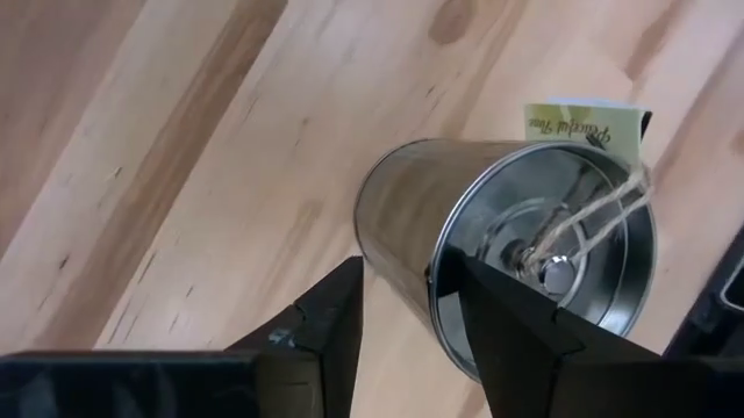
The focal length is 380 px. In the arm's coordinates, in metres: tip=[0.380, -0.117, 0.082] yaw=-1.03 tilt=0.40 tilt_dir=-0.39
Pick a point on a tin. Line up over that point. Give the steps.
Tin: at (512, 245)
Where the gripper would land: (409, 278)
Error right in the image ≈ 0.029 m
Error up in the image ≈ 0.009 m
Image right, in the arm's axes = (cos(yaw), sin(yaw)) = (cos(-1.03), sin(-1.03)) = (0.515, -0.857)
Image up, in the arm's axes = (-sin(yaw), cos(yaw)) = (0.857, 0.515)
Move = error right * image right + error up * image up = 0.029 * (0.515, -0.857) + 0.009 * (0.857, 0.515) = (0.023, -0.020) m
Goal = tip + move = (0.380, -0.117) + (0.023, -0.020) = (0.403, -0.137) m
Length of the move = sqrt(0.023^2 + (-0.020)^2) = 0.030 m
Lined up already (within 0.02 m)? 0.030 >= 0.02, so no
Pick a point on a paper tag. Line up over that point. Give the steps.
Paper tag: at (581, 121)
Where the gripper would land: (409, 278)
Error right in the image ≈ 0.071 m
Error up in the image ≈ 0.048 m
Image right, in the arm's axes = (cos(yaw), sin(yaw)) = (cos(-1.03), sin(-1.03)) = (0.515, -0.857)
Image up, in the arm's axes = (-sin(yaw), cos(yaw)) = (0.857, 0.515)
Move = error right * image right + error up * image up = 0.071 * (0.515, -0.857) + 0.048 * (0.857, 0.515) = (0.078, -0.036) m
Goal = tip + move = (0.380, -0.117) + (0.078, -0.036) = (0.458, -0.153) m
Length of the move = sqrt(0.078^2 + (-0.036)^2) = 0.086 m
Lined up already (within 0.02 m)? 0.086 >= 0.02, so no
